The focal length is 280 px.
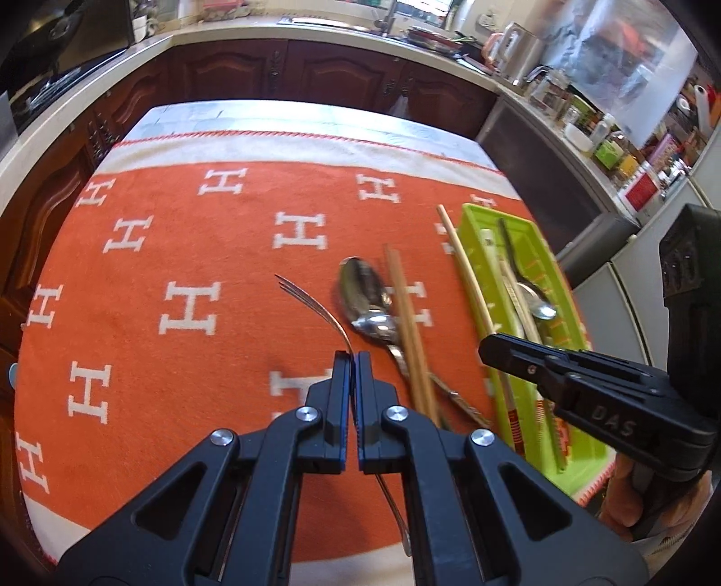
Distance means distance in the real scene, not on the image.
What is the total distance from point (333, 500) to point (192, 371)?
128 millimetres

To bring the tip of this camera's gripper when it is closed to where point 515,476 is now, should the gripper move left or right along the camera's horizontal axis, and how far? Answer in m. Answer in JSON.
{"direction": "right", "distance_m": 0.043}

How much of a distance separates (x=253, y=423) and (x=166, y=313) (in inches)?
4.09

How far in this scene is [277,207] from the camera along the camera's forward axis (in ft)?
0.840

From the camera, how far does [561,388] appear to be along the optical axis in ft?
0.242

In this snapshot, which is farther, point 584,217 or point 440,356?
point 584,217

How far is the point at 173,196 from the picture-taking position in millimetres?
232

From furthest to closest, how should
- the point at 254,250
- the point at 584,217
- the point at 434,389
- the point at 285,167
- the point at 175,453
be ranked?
the point at 584,217
the point at 285,167
the point at 254,250
the point at 434,389
the point at 175,453

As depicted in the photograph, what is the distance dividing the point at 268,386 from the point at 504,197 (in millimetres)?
433

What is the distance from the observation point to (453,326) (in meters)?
0.233

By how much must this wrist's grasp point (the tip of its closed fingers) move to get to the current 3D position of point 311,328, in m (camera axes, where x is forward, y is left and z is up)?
(0.071, 0.030, 0.002)

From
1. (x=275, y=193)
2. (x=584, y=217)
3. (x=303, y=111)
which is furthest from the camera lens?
(x=584, y=217)

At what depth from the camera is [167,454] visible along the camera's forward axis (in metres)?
0.125

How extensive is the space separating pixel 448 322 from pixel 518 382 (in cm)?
8.3

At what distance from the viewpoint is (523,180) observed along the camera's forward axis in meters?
0.713

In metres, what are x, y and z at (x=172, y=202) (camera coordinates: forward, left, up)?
(0.228, 0.182, 0.082)

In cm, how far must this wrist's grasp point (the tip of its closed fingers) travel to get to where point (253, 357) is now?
8.6

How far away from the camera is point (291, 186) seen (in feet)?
0.906

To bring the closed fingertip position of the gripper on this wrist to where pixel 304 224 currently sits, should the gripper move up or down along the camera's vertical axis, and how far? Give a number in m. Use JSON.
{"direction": "up", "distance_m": 0.090}

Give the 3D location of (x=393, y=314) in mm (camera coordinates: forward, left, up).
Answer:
(220, -32, -25)

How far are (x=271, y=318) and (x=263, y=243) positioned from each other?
7.1 centimetres

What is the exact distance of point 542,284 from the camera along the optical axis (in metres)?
0.269

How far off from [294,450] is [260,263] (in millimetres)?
178

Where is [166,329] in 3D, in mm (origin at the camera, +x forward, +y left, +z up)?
(169, 137, -34)

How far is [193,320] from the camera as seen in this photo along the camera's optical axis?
17.9 cm

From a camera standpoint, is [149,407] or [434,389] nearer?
[149,407]

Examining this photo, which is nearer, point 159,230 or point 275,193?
point 159,230
